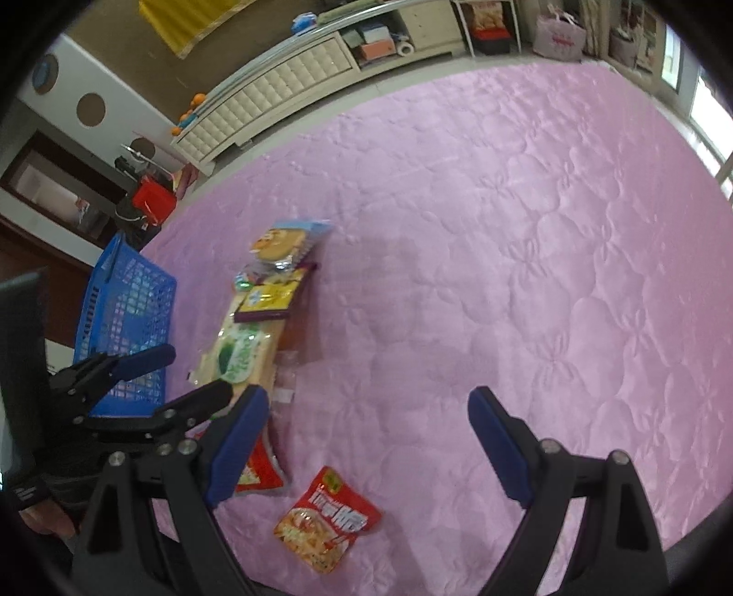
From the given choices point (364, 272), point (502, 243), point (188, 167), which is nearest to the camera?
point (502, 243)

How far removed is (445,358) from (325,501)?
0.471 ft

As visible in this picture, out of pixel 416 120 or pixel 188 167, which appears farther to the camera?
pixel 188 167

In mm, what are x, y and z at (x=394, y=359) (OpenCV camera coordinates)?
(20, 34, 207)

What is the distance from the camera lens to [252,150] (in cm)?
128.8

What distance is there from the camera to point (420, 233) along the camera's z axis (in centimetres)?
22.9

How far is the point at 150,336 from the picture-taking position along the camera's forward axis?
0.305 metres

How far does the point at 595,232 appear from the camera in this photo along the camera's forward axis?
16.6cm

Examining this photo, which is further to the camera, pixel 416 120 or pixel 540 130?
pixel 416 120

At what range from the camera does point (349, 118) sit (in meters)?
0.327

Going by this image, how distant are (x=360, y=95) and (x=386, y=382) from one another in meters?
1.426

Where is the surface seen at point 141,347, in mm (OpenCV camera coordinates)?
(-304, 45, 286)

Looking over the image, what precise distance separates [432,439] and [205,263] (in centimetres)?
36.3

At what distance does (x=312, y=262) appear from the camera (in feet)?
0.853

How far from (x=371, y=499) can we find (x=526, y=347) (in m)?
0.158

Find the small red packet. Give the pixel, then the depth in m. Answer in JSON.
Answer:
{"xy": [328, 525], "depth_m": 0.171}

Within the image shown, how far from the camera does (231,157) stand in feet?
4.545

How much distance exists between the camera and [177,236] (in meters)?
0.429
